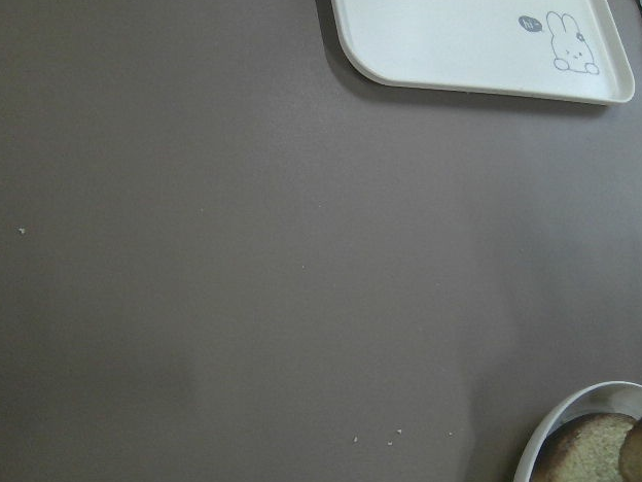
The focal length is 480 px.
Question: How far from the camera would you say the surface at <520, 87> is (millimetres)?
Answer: Close to 391 millimetres.

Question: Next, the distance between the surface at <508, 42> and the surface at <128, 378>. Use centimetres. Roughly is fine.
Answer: About 38 centimetres.

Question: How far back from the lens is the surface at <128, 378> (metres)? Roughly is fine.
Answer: It's roughly 0.22 metres from the lens.

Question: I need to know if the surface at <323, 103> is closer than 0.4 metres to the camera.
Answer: yes

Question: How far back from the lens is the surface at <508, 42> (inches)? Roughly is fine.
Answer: It's 16 inches away.

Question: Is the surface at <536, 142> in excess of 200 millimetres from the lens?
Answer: yes

